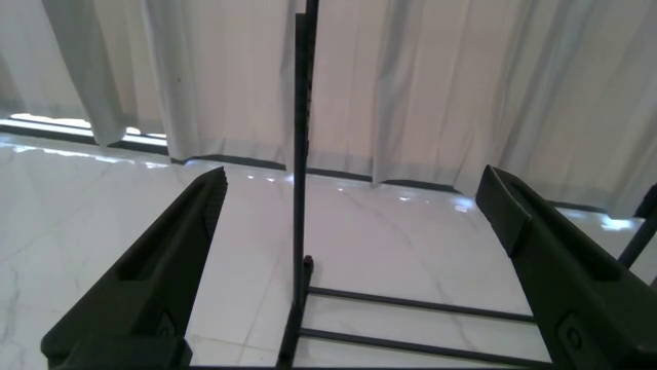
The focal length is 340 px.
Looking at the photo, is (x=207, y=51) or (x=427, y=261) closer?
(x=427, y=261)

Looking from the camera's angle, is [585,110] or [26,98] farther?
[26,98]

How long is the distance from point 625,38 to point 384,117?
86.2cm

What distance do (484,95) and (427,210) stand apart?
1.693 ft

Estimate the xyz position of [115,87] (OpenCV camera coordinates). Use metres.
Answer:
(-0.963, -0.448, 1.504)

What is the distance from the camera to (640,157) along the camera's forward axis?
1.31m

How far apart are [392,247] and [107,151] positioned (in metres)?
1.40

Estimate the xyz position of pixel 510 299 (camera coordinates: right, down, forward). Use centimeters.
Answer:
(56.2, 34.7, 101.6)

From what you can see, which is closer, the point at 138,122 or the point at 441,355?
the point at 441,355

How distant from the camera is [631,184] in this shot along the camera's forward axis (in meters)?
1.36

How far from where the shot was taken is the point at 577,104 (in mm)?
1274

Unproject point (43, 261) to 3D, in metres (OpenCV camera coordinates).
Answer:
(-0.851, 0.226, 0.990)

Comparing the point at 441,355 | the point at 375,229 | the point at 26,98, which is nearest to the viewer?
the point at 441,355

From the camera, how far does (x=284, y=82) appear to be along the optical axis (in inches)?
55.09

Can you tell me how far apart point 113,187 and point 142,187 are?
109mm

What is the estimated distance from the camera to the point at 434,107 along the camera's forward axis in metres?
1.40

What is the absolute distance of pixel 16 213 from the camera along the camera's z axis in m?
1.17

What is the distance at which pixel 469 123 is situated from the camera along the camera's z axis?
1410 mm

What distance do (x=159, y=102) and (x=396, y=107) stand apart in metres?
1.00

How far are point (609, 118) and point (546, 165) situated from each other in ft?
0.89

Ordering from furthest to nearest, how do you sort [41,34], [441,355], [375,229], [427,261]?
[41,34] > [375,229] > [427,261] > [441,355]

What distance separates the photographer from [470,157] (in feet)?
4.72

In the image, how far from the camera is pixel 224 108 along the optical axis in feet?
4.94
